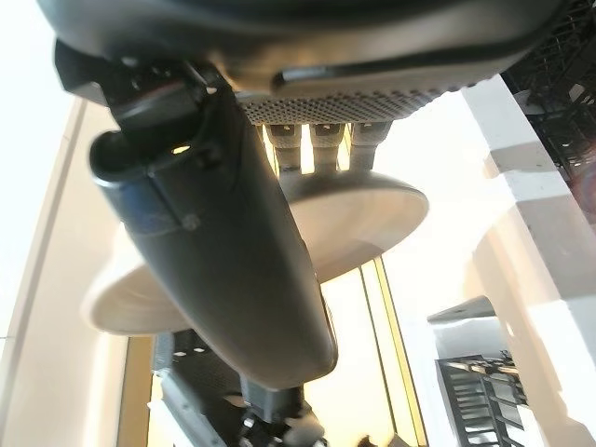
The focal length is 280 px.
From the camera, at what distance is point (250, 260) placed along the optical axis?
61 mm

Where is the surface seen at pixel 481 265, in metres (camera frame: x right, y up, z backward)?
(0.187, -0.034, -0.287)

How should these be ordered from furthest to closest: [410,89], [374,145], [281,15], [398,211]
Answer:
[398,211]
[374,145]
[410,89]
[281,15]

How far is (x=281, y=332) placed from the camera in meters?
0.07

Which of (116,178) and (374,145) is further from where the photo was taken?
(374,145)

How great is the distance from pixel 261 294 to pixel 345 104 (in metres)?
0.05

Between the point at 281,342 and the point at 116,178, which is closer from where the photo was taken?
the point at 116,178

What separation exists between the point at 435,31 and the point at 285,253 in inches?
1.86

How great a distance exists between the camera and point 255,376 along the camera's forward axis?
8.1 centimetres

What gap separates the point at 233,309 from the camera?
0.07 meters

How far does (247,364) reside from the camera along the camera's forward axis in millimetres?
77

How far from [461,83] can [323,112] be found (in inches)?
1.29

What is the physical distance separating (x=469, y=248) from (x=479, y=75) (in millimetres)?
302

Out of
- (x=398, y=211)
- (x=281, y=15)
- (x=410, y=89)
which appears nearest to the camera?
(x=281, y=15)

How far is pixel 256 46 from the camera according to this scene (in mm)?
42

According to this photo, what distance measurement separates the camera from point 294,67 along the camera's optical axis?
0.153ft

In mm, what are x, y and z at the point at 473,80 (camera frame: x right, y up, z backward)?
(33, 28, -52)

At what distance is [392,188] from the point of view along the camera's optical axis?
0.14 metres

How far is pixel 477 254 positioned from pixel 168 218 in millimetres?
321

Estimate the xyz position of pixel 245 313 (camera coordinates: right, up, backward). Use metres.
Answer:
(-0.012, -0.019, -0.067)

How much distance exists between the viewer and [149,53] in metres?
0.04
